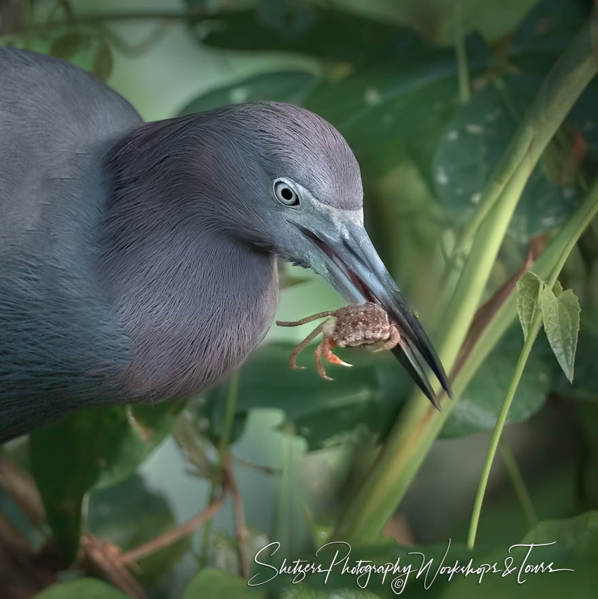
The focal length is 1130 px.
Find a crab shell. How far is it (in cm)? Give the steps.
Location: (358, 325)
Edge pixels: (322, 329), (389, 322)
Size in pixels = sqrt((389 - 322)^2 + (329 - 322)^2) = 67 px
Real size: about 2.4 cm
Depth = focal length * real size / size in pixels = 1130 * 2.4 / 67 = 40.5 cm
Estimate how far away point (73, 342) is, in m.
0.411
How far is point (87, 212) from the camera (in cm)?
42.4
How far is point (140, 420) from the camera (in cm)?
48.4
